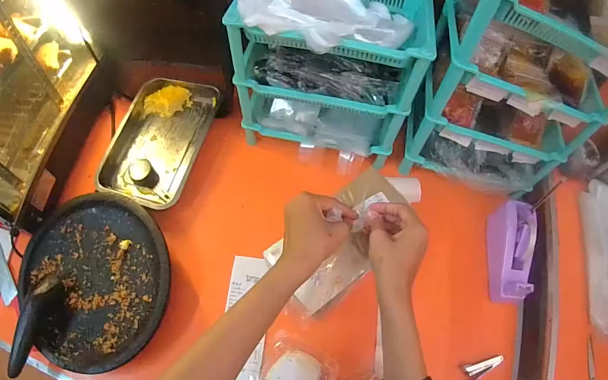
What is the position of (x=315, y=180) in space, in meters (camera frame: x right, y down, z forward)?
(0.023, -0.019, 0.714)

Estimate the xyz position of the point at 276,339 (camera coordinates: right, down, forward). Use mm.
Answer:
(-47, 252, 576)

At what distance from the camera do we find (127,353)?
1.760ft

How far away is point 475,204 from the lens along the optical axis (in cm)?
76.9

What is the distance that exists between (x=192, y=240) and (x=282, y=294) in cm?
35.0

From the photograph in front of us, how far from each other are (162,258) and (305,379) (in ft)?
1.05

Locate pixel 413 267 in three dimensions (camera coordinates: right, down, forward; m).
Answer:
(0.129, 0.090, 0.407)

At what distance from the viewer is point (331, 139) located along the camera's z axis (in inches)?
27.96

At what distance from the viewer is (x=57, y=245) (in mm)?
622

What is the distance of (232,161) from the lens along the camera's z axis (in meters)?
0.74

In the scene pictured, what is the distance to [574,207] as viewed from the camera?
0.64m

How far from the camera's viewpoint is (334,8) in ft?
1.70

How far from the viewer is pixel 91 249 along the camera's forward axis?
62.3cm

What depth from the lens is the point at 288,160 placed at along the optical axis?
735 millimetres
